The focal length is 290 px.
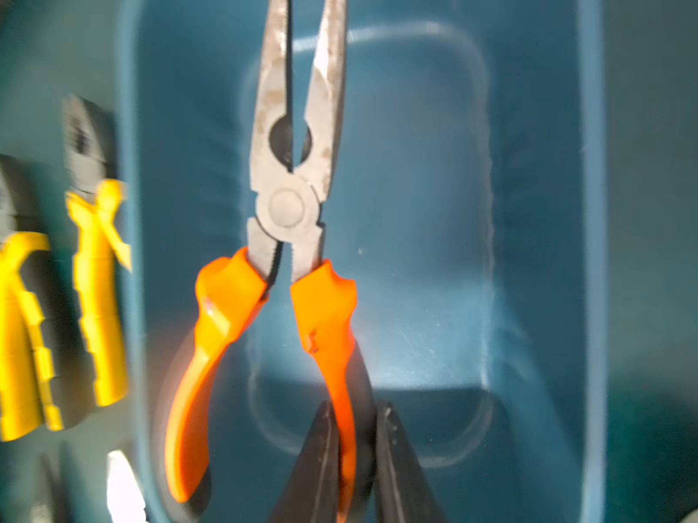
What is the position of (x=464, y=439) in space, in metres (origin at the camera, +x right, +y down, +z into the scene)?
(0.063, 0.091, 0.162)

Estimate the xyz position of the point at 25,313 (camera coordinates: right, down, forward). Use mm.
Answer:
(-211, 31, 192)

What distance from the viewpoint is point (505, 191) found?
14.3cm

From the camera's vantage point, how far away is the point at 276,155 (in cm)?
7.3

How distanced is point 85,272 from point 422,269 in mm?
199

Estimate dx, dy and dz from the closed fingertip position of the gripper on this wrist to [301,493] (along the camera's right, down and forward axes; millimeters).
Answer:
(-10, -8, -39)

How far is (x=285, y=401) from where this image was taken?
178 millimetres

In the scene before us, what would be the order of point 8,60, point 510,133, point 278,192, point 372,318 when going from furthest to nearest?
1. point 8,60
2. point 372,318
3. point 510,133
4. point 278,192

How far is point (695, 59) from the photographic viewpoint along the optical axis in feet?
0.462

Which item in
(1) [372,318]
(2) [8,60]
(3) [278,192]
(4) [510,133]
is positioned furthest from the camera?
(2) [8,60]

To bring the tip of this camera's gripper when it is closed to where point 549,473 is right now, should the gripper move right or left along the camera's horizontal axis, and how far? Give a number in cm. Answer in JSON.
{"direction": "right", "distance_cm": 7.4}

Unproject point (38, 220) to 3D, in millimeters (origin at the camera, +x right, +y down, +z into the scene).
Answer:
(-212, -26, 199)

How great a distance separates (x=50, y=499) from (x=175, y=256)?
8.50 inches

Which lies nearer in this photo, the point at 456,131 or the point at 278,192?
the point at 278,192

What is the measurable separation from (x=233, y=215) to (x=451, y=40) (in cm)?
14.4

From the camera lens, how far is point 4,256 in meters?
0.184

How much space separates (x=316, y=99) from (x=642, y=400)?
0.202 meters

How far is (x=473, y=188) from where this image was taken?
0.154 meters

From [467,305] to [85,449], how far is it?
10.43 inches

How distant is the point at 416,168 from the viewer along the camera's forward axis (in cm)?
15.9

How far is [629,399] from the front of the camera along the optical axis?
15.0cm

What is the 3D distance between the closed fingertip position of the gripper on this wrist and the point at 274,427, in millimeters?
105

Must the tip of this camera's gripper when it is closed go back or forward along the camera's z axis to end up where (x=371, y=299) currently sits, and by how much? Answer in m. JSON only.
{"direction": "forward", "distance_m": 0.071}

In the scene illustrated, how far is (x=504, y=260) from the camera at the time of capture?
145 millimetres

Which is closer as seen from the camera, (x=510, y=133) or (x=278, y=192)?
(x=278, y=192)

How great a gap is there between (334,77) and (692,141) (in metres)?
0.187
